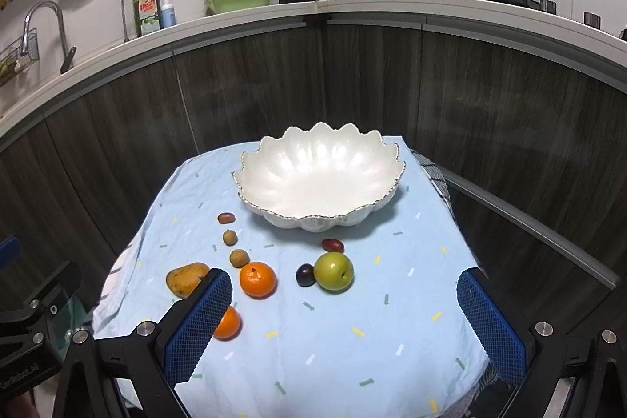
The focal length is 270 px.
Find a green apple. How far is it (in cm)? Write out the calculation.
Pixel: (333, 272)
Endpoints: (313, 271), (353, 271)
Size in the image = 353 - 313 = 40 px
Actual size ≈ 4.8 cm
Distance = focal length * actual size / size in the image = 270 * 4.8 / 40 = 32.4 cm
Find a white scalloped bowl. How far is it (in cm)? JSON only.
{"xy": [316, 179], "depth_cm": 51.2}
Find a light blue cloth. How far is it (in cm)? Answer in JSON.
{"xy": [378, 356], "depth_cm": 25.2}
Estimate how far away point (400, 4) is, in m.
0.472
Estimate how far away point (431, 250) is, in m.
0.366
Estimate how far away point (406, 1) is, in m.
0.455
